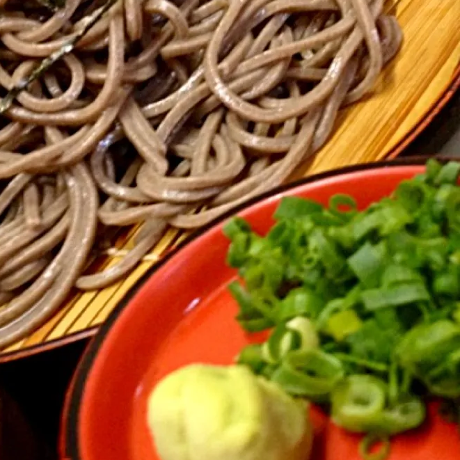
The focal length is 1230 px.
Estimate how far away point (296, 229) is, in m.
0.210
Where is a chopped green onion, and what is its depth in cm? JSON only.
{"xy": [309, 374], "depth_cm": 20.0}
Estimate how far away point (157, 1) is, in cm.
28.7
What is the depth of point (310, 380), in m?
0.198
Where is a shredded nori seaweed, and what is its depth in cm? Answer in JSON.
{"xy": [72, 41], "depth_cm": 28.4}
